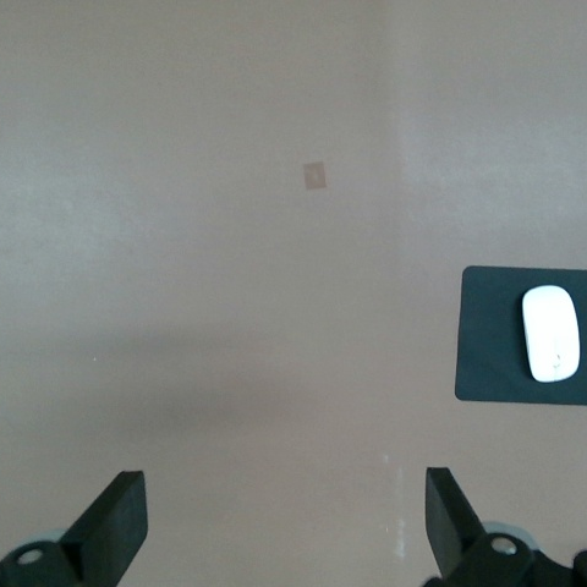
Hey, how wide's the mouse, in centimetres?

5.9

